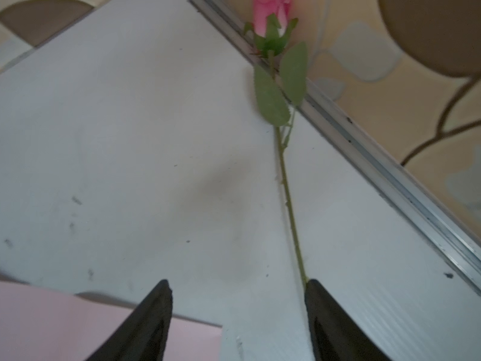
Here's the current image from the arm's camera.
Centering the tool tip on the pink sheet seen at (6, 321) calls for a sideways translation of 8 inches left.
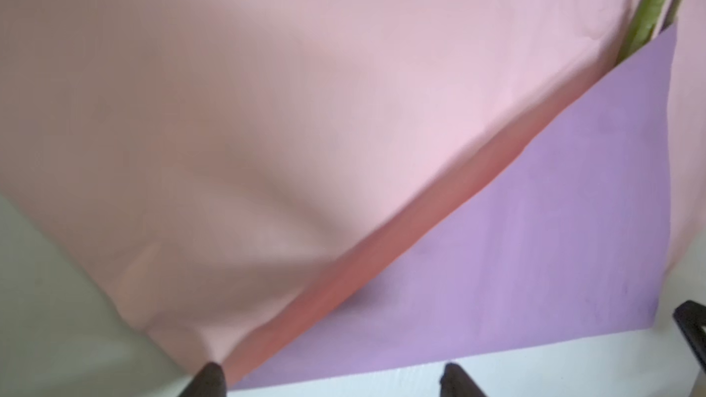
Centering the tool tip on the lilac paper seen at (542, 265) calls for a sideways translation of 4 inches right.
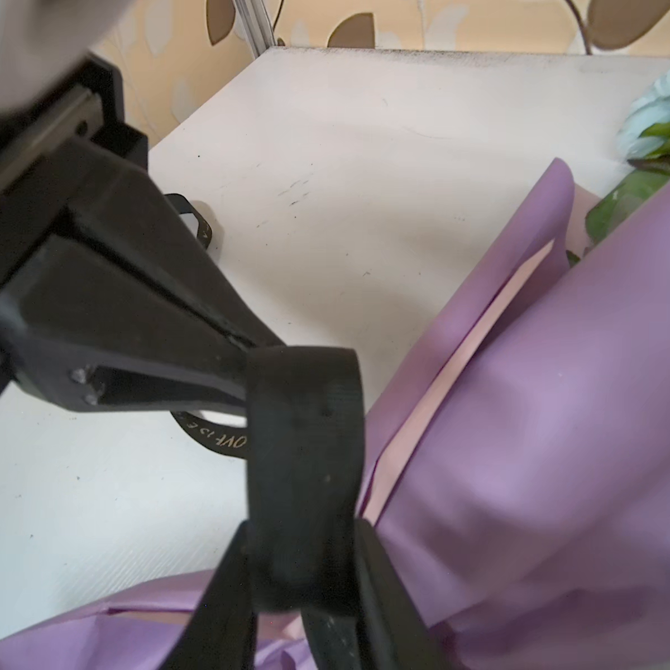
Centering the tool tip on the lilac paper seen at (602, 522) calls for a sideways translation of 4 inches right.
